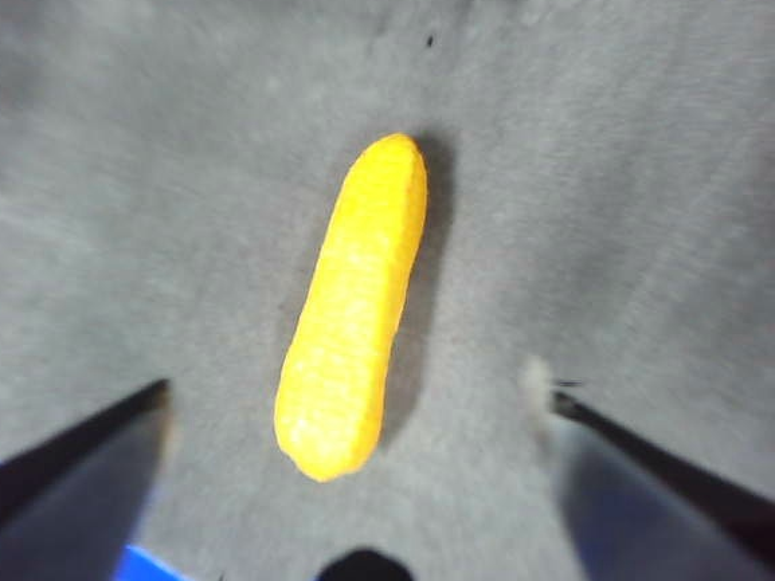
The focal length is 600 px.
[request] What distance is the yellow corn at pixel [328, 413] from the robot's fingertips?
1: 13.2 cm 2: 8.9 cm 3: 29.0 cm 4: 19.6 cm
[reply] 2
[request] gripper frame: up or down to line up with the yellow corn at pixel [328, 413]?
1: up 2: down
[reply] 2
